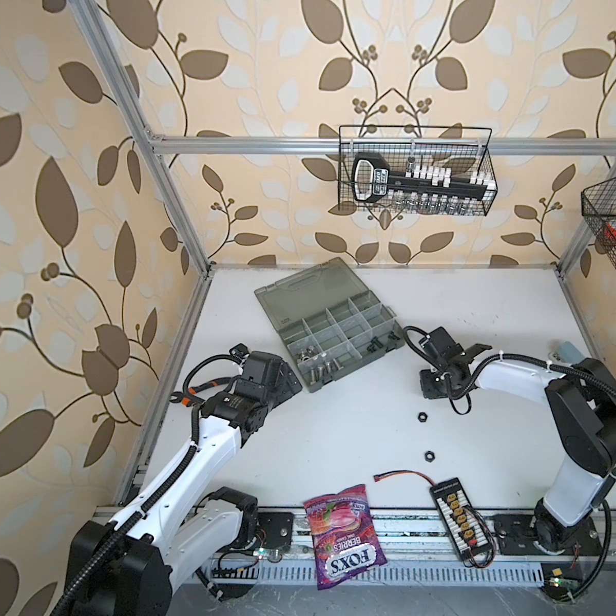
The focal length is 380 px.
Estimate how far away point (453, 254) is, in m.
1.23
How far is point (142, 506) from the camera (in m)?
0.43
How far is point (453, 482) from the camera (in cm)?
80.8
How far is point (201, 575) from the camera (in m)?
0.71
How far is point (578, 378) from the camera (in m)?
0.54
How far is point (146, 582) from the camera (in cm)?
38.7
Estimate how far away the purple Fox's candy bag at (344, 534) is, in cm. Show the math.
Actual size ≈ 12.8 cm
Edges: (312, 544), (376, 525)
Apparent size = √((376 - 312)² + (544 - 525)²) = 67 px
Distance = focal length × actual size / apparent size = 380 × 12.8 / 67 = 72.6 cm
